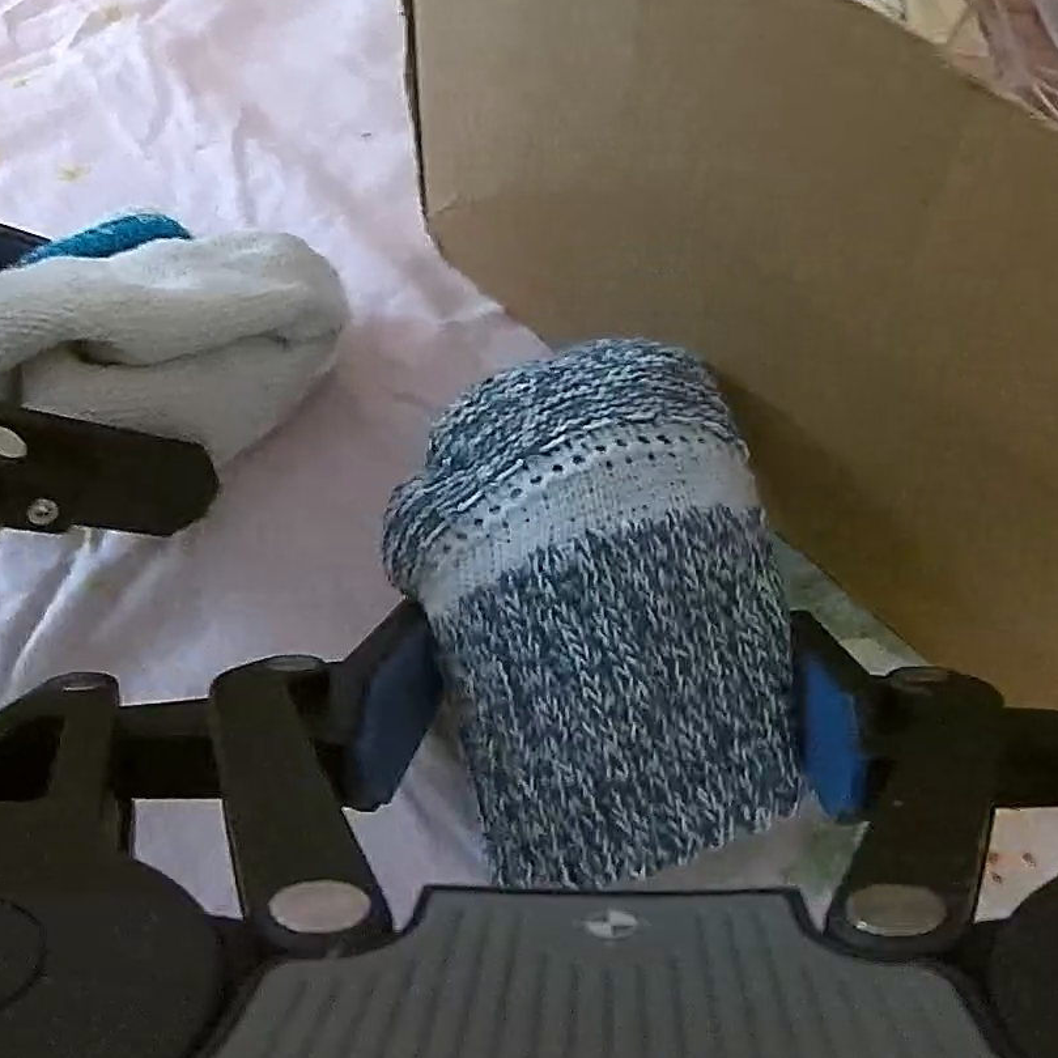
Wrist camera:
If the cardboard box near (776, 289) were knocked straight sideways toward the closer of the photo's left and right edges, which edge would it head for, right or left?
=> right
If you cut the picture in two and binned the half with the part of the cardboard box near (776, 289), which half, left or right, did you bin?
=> right
